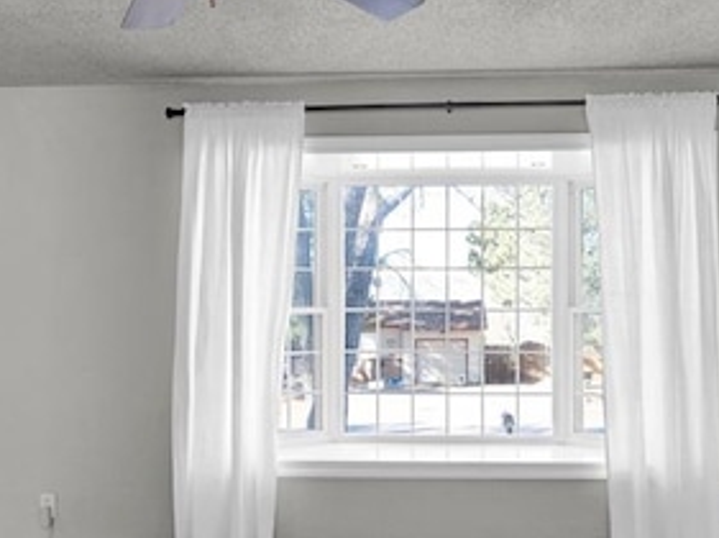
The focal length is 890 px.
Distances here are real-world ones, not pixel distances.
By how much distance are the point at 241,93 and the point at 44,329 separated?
1489mm

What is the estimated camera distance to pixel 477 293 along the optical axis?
4478 mm

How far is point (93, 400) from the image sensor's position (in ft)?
14.2

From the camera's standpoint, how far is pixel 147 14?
94.6 inches

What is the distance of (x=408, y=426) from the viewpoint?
4.48m

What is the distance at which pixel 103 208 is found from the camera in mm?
4370

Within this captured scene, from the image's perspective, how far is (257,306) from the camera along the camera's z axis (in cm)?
412

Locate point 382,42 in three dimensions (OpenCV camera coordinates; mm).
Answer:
(100, -924, 3704)

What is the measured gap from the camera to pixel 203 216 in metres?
4.15

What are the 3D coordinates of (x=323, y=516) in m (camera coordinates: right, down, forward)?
(-0.17, 1.18, 4.17)

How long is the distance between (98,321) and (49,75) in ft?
3.84

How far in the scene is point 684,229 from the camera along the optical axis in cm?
397

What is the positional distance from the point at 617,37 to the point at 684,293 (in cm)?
117

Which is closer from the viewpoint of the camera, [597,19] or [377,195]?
[597,19]

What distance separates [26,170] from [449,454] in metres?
2.49

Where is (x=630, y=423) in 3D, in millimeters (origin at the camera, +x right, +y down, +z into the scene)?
(1226, 701, 3933)

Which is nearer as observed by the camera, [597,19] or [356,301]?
[597,19]

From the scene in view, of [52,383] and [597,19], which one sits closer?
[597,19]

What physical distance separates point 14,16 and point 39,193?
3.74 feet

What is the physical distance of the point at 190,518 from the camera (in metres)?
4.06

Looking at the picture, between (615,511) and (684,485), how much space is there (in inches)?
12.8
